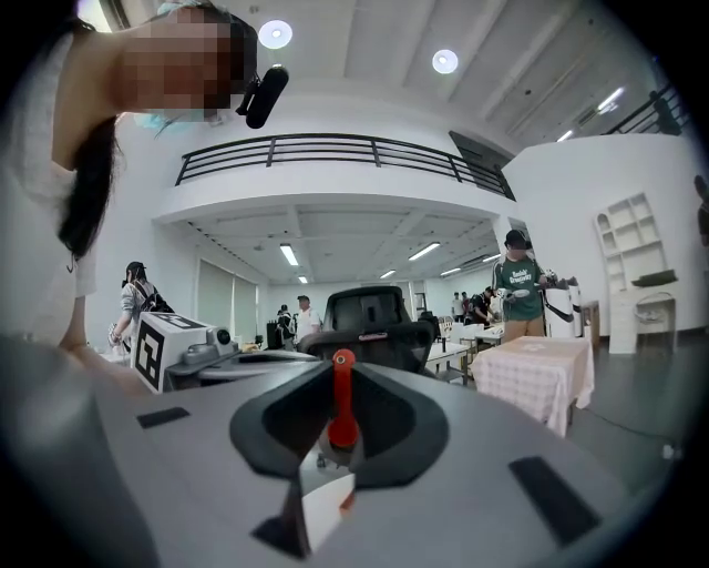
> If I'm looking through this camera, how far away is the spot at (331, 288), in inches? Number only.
206.7
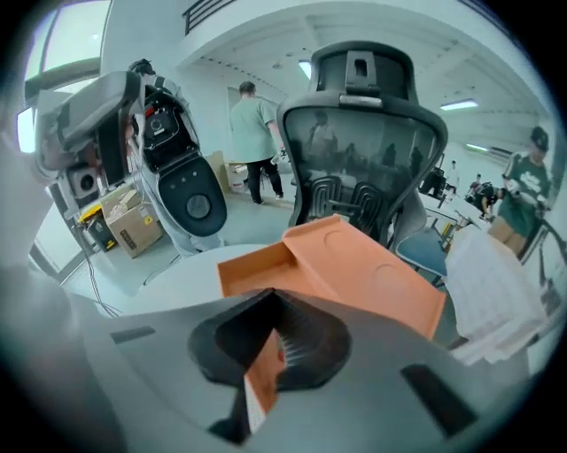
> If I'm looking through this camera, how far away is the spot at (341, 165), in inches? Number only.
15.9
